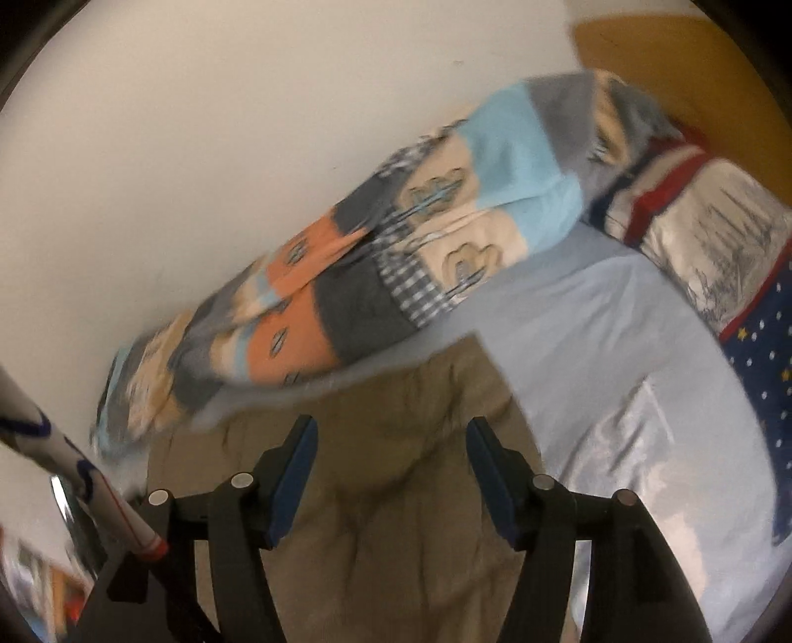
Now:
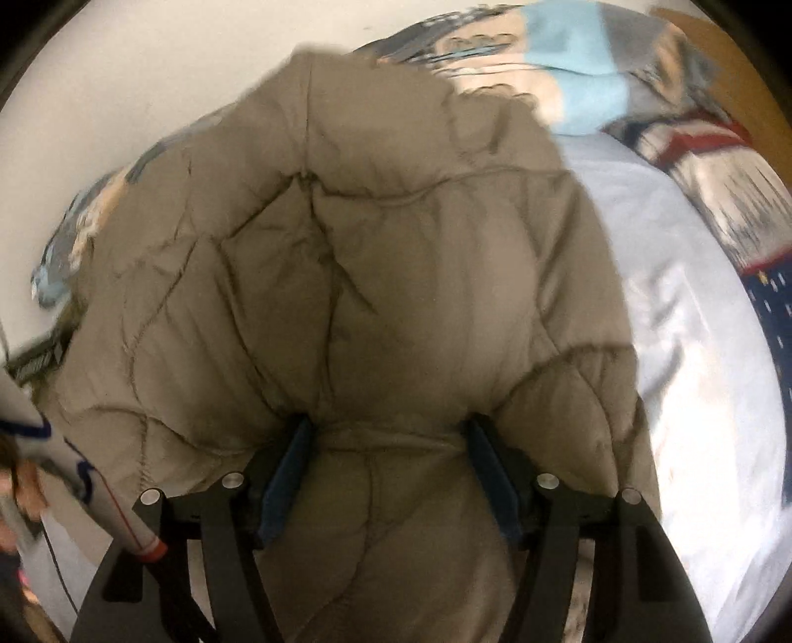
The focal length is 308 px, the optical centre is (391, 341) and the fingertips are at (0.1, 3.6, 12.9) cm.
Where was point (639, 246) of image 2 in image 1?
[611, 375]
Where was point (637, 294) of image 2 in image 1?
[600, 443]
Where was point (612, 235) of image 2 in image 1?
[586, 376]
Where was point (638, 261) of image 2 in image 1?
[608, 397]
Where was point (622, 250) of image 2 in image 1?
[595, 390]
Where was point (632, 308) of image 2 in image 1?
[593, 461]
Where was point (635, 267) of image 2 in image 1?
[604, 407]
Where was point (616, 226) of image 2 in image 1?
[590, 361]
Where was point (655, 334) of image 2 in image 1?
[612, 477]
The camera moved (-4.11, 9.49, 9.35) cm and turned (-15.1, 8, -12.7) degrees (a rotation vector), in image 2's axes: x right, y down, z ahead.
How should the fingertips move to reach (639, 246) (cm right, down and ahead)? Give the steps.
Same point in image 1: (611, 375)
Lens distortion: too large to triangulate
Depth ~ 19.3 cm
Right of the camera ~ 21.6 cm
Down from the camera ~ -8.3 cm
From the fingertips = (right, down, depth) - fingertips = (21.6, -8.3, 19.3) - (0.1, 3.6, 12.9) = (21.5, -11.9, 6.4) cm
Would the fingertips close on that exact spot? no
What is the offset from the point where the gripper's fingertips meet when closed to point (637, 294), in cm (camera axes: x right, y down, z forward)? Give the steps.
Same point in image 1: (600, 443)
Lens distortion: too large to triangulate
Depth ~ 16.7 cm
Right of the camera ~ 17.8 cm
Down from the camera ~ -3.4 cm
From the fingertips = (right, down, depth) - fingertips = (17.8, -3.4, 16.7) - (0.1, 3.6, 12.9) = (17.7, -7.0, 3.8) cm
Would the fingertips close on that exact spot? no
